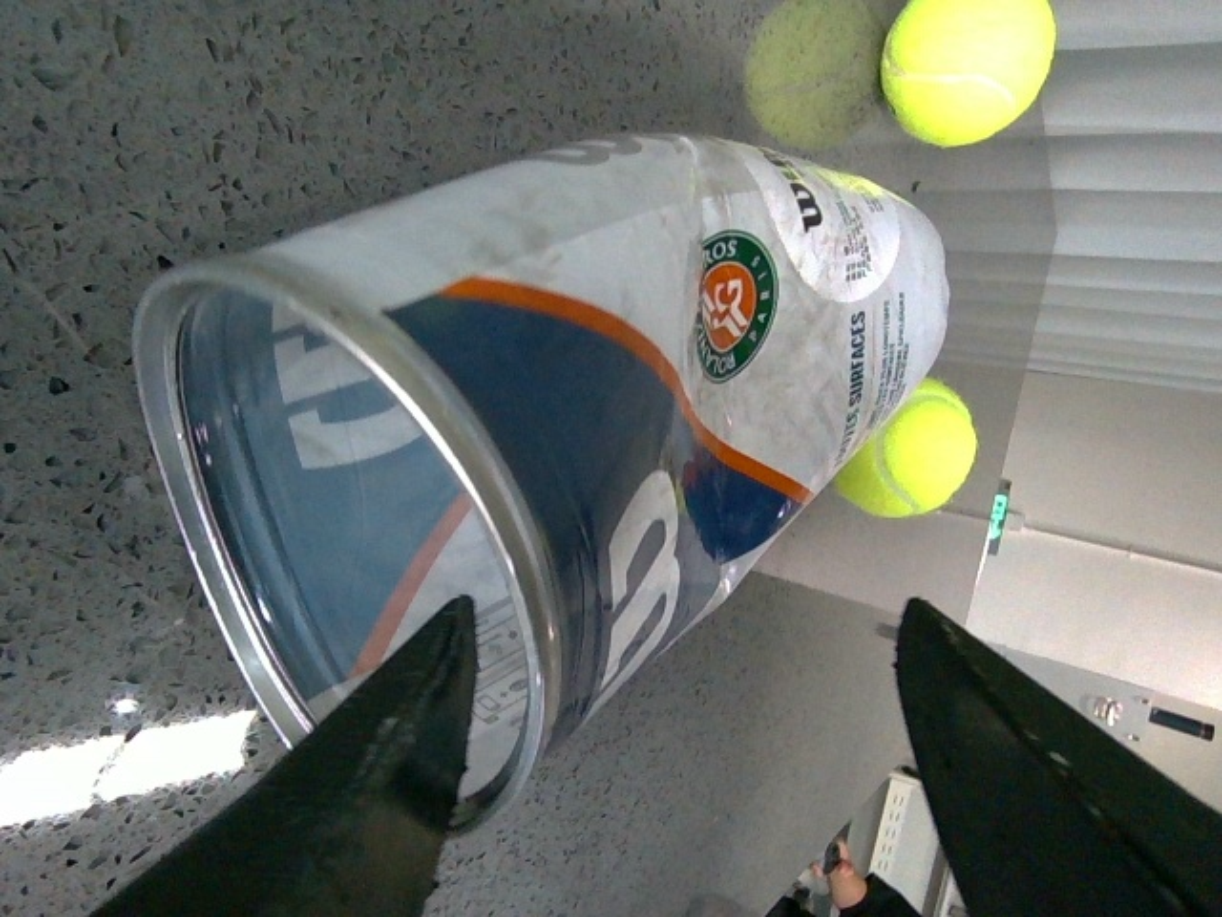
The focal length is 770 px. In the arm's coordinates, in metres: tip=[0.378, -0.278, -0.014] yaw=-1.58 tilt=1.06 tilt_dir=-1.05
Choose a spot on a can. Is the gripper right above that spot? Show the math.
Can: pixel (621, 297)
Where the gripper would land: (604, 616)
Error right in the image ≈ 0.005 m
Error up in the image ≈ 0.045 m
Image right, in the arm's axes = (cos(yaw), sin(yaw)) = (cos(-1.58), sin(-1.58)) = (-0.009, -1.000)
Image up, in the arm's axes = (-sin(yaw), cos(yaw)) = (1.000, -0.009)
Move = error right · image right + error up · image up = 0.005 · (-0.009, -1.000) + 0.045 · (1.000, -0.009) = (0.045, -0.005) m
New position = tip + move = (0.378, -0.278) + (0.045, -0.005) = (0.423, -0.283) m
Length of the move = √(0.045² + (-0.005)²) = 0.045 m
Lined up (within 0.02 m)? 0.045 ≥ 0.02, so no
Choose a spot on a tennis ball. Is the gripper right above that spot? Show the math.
Tennis ball: pixel (965, 62)
Where the gripper would land: (604, 616)
Error right in the image ≈ 0.244 m
Error up in the image ≈ 0.171 m
Image right, in the arm's axes = (cos(yaw), sin(yaw)) = (cos(-1.58), sin(-1.58)) = (-0.009, -1.000)
Image up, in the arm's axes = (-sin(yaw), cos(yaw)) = (1.000, -0.009)
Move = error right · image right + error up · image up = 0.244 · (-0.009, -1.000) + 0.171 · (1.000, -0.009) = (0.169, -0.246) m
New position = tip + move = (0.378, -0.278) + (0.169, -0.246) = (0.547, -0.524) m
Length of the move = √(0.169² + (-0.246)²) = 0.298 m
Lined up (within 0.02 m)? 0.298 ≥ 0.02, so no
